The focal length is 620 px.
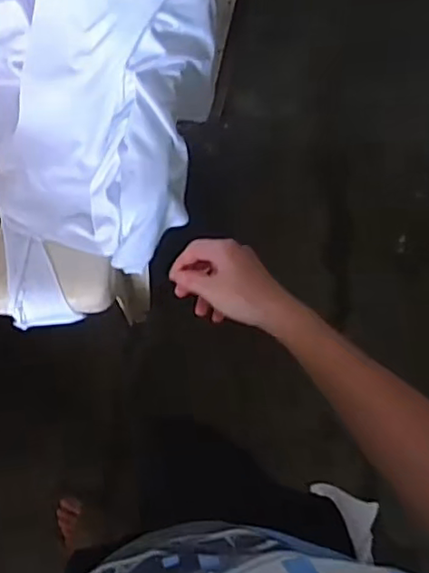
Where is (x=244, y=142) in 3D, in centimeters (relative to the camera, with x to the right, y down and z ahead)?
(6.6, -35.1, 149.9)

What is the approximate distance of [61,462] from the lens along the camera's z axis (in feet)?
4.065

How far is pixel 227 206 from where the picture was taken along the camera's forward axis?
1558mm

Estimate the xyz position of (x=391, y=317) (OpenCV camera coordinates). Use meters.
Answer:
(0.434, 0.066, 1.721)

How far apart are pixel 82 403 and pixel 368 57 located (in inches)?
44.41

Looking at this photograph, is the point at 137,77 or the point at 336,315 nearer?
the point at 137,77

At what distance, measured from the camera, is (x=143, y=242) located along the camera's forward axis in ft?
2.886

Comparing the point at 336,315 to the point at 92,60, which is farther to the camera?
the point at 336,315

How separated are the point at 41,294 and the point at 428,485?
2.114ft

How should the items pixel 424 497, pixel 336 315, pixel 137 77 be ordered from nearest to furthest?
1. pixel 424 497
2. pixel 137 77
3. pixel 336 315

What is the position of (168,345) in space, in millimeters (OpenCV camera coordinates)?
(-99, 113, 1268)

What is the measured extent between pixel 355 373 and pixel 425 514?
3.93 inches

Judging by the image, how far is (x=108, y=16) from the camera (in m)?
0.799

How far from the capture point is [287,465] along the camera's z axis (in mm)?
1123

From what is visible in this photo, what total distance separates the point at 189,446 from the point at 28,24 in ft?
2.402

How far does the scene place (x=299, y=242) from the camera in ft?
4.950

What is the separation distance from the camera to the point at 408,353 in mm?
1713

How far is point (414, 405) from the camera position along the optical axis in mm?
482

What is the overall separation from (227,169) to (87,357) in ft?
1.937

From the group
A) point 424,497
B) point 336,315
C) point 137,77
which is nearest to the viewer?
point 424,497

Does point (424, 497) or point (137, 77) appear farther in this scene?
point (137, 77)

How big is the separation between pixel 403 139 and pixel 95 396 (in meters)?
0.934

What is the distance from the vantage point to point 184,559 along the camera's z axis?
422mm
